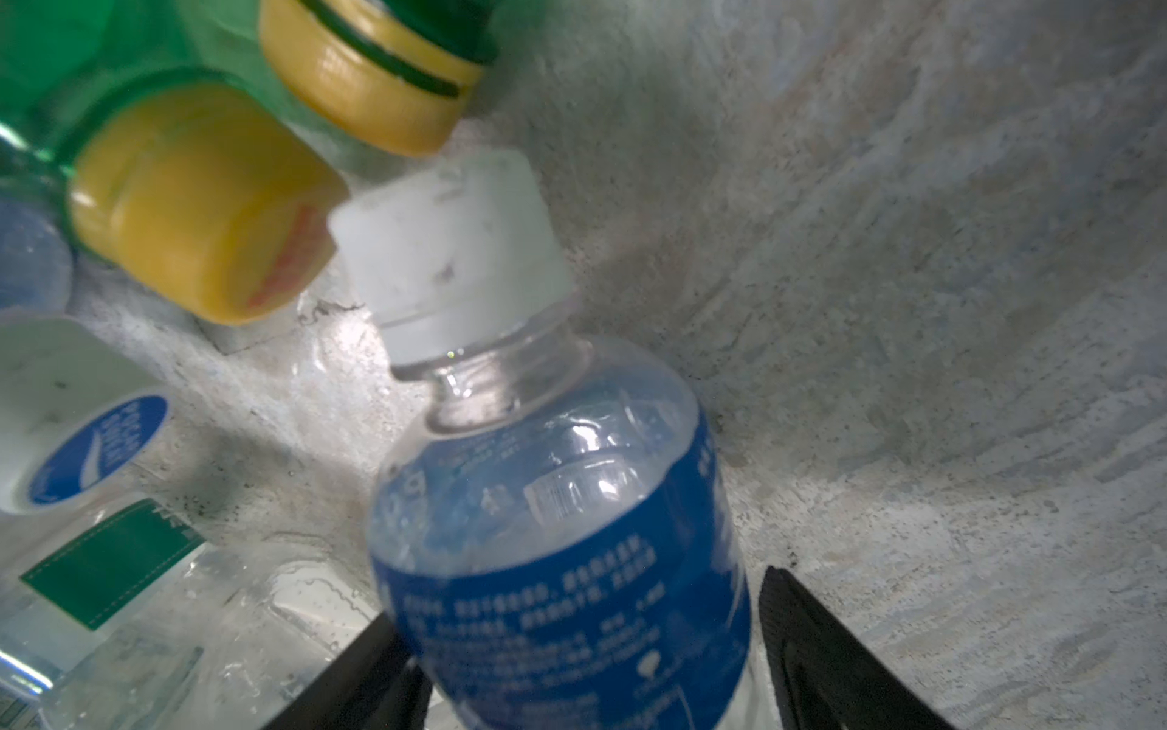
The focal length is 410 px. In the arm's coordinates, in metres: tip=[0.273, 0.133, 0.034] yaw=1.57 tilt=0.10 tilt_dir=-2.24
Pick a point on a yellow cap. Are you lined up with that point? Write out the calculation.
Yellow cap: pixel (204, 199)
Going straight down, the gripper lands at: (603, 498)
Offset right in the image ≈ -0.048 m
Offset up in the image ≈ 0.080 m
Image right, in the arm's axes = (cos(yaw), sin(yaw)) = (cos(1.57), sin(1.57)) = (0.001, 1.000)
Image up, in the arm's axes = (-sin(yaw), cos(yaw)) = (-1.000, 0.001)
Move = offset right · image right + offset up · image up = -0.048 · (0.001, 1.000) + 0.080 · (-1.000, 0.001) = (-0.080, -0.048) m
New position = tip + move = (0.273, 0.133) + (-0.080, -0.048) = (0.193, 0.085) m
Distance to move = √((-0.080)² + (-0.048)²) = 0.093 m
Lined up (within 0.02 m)? 0.093 ≥ 0.02, so no
